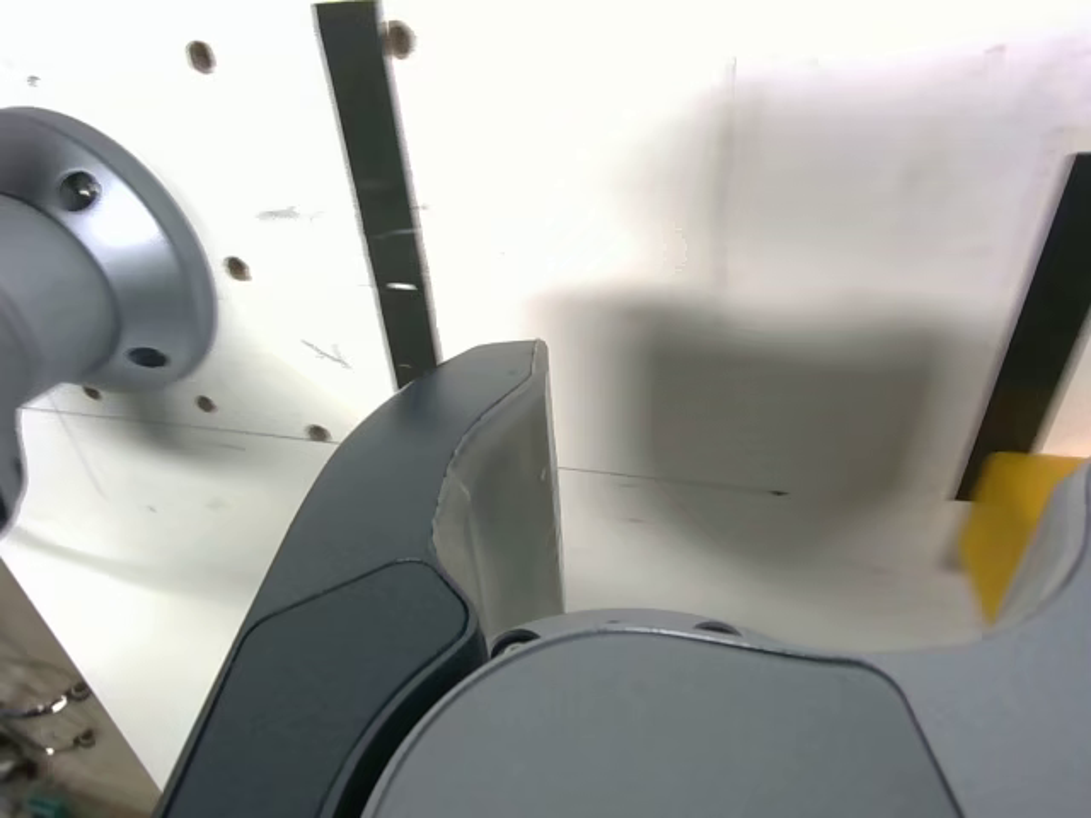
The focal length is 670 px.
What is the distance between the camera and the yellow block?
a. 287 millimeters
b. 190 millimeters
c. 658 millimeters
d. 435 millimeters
b
